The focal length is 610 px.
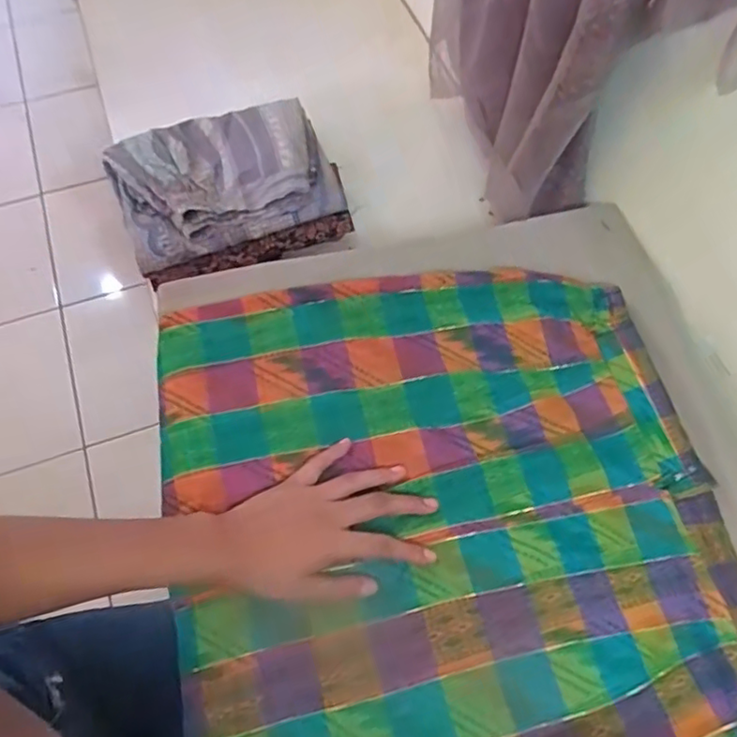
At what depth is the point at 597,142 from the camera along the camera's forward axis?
1.984ft

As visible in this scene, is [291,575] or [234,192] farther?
[234,192]

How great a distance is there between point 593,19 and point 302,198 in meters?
0.34

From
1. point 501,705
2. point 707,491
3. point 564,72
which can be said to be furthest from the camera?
point 564,72

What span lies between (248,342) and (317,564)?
0.21 m

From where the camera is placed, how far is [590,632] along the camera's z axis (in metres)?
0.45

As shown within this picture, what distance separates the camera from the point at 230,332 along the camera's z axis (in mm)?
571

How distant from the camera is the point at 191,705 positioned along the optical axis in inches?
17.03

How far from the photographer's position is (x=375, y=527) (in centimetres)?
47.7

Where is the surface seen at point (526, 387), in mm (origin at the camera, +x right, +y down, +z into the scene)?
(139, 17, 539)

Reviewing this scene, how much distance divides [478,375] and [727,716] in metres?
0.30

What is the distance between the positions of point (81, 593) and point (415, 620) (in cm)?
23.3

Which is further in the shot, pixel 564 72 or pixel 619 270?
pixel 619 270

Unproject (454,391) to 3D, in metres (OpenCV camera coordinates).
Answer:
(0.075, 0.020, 0.534)

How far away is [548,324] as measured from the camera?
1.842 ft

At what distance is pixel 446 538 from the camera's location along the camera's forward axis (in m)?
0.48

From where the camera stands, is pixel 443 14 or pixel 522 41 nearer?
pixel 522 41

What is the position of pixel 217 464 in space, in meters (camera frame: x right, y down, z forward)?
(-0.127, 0.080, 0.513)

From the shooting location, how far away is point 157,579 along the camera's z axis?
0.41 metres

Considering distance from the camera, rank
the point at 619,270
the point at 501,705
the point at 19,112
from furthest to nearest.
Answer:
the point at 19,112
the point at 619,270
the point at 501,705

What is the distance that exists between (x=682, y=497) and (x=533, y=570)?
0.14m

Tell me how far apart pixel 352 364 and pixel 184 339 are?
15.9cm

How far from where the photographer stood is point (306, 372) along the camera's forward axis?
55.1cm
